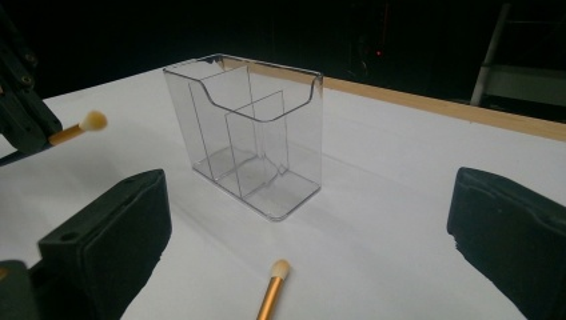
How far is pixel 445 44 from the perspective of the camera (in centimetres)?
152.4

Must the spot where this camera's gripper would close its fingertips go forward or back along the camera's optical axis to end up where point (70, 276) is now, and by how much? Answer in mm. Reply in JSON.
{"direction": "back", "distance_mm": 59}

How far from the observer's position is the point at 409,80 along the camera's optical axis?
5.688 ft

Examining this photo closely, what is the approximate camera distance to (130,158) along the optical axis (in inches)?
12.69

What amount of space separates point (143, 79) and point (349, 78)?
1.381m

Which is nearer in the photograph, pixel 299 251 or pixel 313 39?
pixel 299 251

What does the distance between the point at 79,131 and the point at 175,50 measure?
796mm

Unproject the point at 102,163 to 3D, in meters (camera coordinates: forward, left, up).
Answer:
(0.317, 0.198, -0.004)

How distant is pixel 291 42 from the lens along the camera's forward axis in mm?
1658

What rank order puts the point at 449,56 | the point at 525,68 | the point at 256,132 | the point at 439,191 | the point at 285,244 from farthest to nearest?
the point at 449,56, the point at 525,68, the point at 439,191, the point at 285,244, the point at 256,132

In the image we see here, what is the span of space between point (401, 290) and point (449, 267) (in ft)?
0.125

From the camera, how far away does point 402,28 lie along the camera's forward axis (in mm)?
1745

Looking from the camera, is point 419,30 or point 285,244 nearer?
point 285,244

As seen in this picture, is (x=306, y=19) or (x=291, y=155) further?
(x=306, y=19)

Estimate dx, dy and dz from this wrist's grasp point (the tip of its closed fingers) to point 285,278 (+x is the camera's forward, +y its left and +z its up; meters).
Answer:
(0.067, 0.007, -0.067)

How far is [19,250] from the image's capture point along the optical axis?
8.56 inches

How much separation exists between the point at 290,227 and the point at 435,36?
163.6cm

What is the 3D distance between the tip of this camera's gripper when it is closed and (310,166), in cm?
12.0

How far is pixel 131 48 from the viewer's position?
77.2cm

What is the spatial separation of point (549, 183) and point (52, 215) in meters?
0.425

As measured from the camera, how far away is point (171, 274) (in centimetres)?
19.2

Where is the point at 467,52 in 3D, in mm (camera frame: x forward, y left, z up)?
(1492, -961, 556)

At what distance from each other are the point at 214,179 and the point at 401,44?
1.843 m

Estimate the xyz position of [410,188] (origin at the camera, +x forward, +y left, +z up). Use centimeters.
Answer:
(25.0, -11.1, -2.5)

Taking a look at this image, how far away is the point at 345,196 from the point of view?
0.810ft

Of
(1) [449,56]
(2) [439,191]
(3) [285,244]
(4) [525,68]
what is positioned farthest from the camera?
(1) [449,56]

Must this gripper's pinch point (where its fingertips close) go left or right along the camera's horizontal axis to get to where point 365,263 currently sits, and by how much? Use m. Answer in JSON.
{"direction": "right", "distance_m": 0.046}
